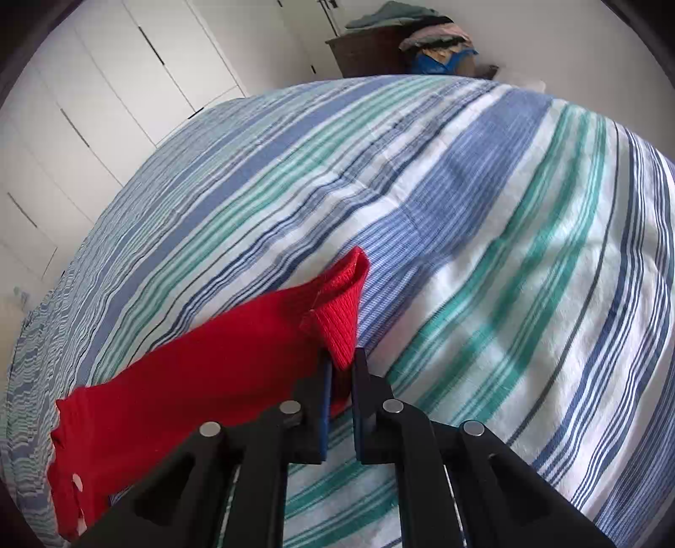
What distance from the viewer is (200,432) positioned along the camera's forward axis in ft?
0.20

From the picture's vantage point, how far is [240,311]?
157 mm

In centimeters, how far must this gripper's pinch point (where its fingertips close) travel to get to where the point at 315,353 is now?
1.5

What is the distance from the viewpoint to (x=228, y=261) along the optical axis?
18.9 centimetres

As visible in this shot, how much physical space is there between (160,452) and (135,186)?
976 mm

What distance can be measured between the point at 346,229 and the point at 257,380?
0.11 meters

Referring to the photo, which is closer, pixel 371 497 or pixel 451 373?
pixel 371 497

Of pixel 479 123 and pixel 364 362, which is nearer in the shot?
pixel 364 362

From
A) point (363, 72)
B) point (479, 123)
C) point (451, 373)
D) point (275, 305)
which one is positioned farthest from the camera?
point (363, 72)

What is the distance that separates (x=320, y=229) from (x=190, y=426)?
0.523 feet

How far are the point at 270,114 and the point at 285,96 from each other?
122 mm

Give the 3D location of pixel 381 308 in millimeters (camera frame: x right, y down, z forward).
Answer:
(20, 11, 133)

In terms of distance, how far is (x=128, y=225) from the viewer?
0.41m

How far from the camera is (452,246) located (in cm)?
14.3

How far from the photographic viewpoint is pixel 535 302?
3.86 inches

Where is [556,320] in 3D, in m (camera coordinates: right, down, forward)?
(0.096, 0.015, 0.087)

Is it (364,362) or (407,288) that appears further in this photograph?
(407,288)

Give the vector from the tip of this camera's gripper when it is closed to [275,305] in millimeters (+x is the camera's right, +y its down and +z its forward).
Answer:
(-41, -25, 24)

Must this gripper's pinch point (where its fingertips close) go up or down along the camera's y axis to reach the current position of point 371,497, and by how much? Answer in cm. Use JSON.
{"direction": "down", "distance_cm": 4.9}

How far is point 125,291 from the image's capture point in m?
0.24

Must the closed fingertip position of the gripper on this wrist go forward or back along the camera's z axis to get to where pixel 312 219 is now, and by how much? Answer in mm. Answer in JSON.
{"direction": "forward", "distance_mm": 54}

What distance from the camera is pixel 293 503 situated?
3.44 inches

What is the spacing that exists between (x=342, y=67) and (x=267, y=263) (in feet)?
5.79

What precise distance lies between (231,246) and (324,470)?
174mm

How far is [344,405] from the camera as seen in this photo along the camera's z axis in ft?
0.36

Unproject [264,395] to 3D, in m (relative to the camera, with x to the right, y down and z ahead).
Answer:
(-0.041, 0.058, 0.127)

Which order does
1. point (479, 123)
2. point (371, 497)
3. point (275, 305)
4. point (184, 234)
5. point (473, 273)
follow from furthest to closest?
1. point (184, 234)
2. point (479, 123)
3. point (275, 305)
4. point (473, 273)
5. point (371, 497)
